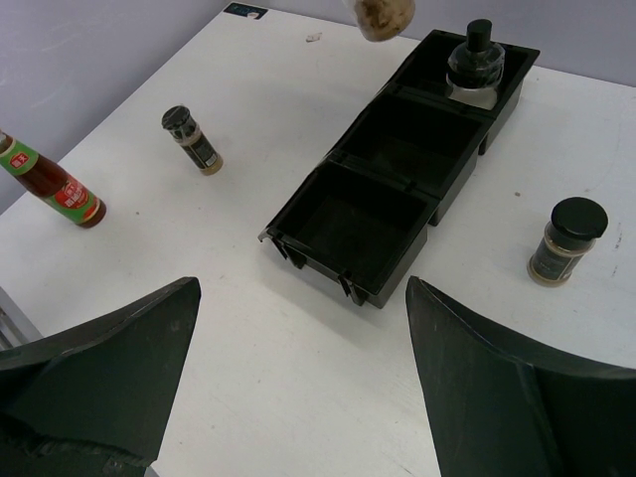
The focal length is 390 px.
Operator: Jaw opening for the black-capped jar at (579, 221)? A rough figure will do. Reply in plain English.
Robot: Around 4 cm, I'd say.
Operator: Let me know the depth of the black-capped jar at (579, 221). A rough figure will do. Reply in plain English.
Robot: The black-capped jar at (579, 221) sits about 32 cm away.
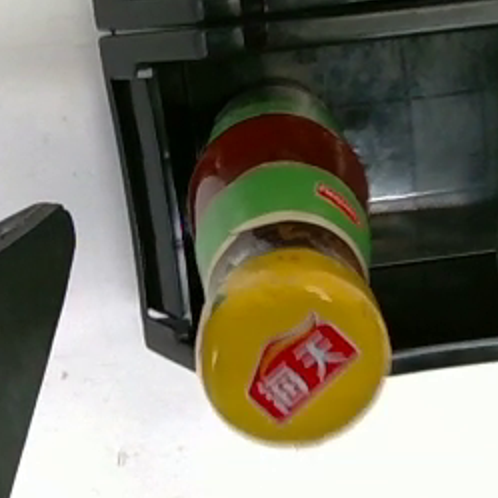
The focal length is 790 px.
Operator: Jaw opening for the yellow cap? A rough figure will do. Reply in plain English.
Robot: Around 3 cm, I'd say.
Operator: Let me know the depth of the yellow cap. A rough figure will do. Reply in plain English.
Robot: The yellow cap sits about 13 cm away.
